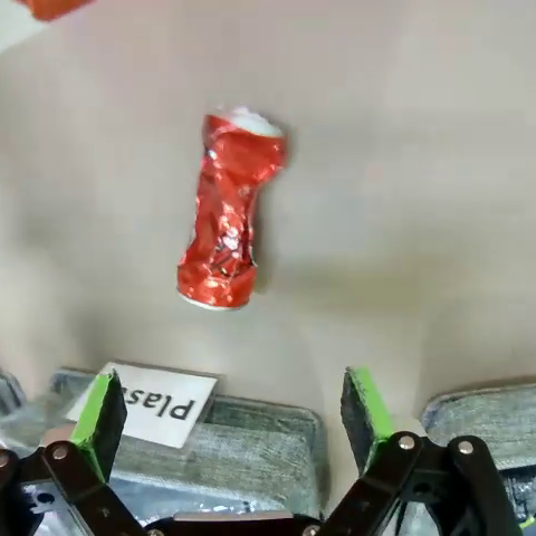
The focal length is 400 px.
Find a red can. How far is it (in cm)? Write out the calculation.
Position in the image: (225, 223)
Edges: (214, 309), (250, 112)
Span in pixels = √((250 - 214)² + (309 - 112)²) = 200 px
Real span ≈ 12.9 cm
Depth = focal length · real span / span in pixels = 400 · 12.9 / 200 = 25.8 cm
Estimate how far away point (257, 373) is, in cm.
31.4
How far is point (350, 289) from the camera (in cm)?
27.3
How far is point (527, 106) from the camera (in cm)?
19.7
